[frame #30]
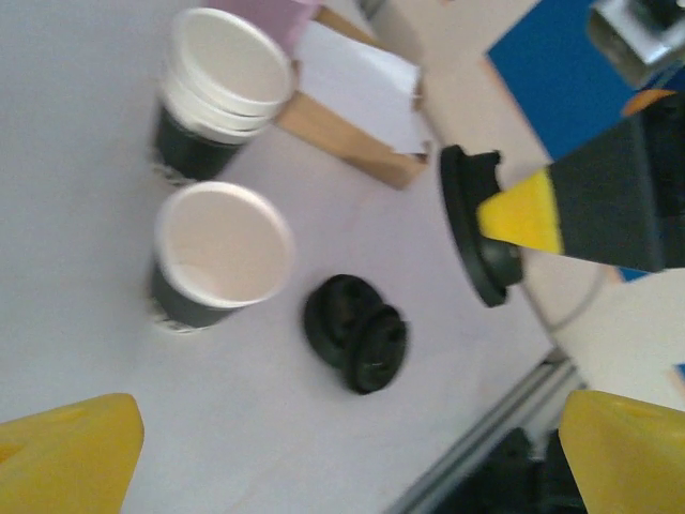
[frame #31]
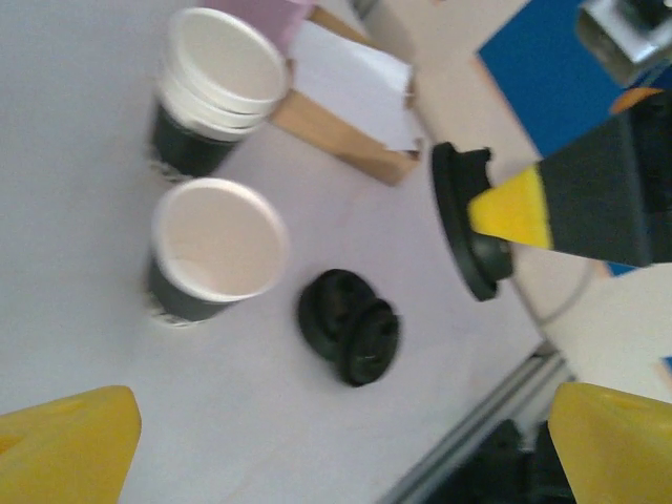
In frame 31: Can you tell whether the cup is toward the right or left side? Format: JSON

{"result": "left"}

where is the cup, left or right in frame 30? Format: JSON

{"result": "left"}

